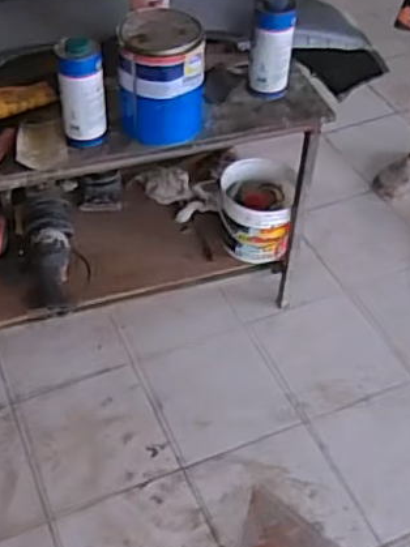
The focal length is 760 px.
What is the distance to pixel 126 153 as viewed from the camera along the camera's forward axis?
1.457m

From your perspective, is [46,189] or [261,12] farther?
[46,189]

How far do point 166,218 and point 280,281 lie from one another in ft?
1.051

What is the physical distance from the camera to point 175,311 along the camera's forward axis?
1.867 metres

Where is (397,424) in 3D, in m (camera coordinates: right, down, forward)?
(0.416, 0.326, 1.728)

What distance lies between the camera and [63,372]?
177.0cm

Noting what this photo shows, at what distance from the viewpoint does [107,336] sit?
5.999 ft

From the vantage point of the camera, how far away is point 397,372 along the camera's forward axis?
5.925ft

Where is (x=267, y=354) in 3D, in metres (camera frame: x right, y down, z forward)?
(0.143, 0.186, 1.813)

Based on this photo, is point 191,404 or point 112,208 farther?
point 112,208

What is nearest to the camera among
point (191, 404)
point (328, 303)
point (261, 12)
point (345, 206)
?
point (261, 12)

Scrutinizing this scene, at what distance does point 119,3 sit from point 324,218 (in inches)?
33.53

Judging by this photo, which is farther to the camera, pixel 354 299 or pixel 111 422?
pixel 354 299

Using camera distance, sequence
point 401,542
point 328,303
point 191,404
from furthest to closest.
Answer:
1. point 328,303
2. point 191,404
3. point 401,542

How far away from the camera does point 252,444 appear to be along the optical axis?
1696mm

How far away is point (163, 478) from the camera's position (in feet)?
5.283

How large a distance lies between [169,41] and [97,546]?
0.971 m

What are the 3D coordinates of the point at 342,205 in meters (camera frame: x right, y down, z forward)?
(0.380, -0.190, 2.133)

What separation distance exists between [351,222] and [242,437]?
2.335 feet

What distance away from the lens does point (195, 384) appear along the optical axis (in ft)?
5.782

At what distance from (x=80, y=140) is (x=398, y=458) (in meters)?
0.946

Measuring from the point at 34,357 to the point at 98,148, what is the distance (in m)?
0.598

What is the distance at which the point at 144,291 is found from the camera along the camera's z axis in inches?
69.04
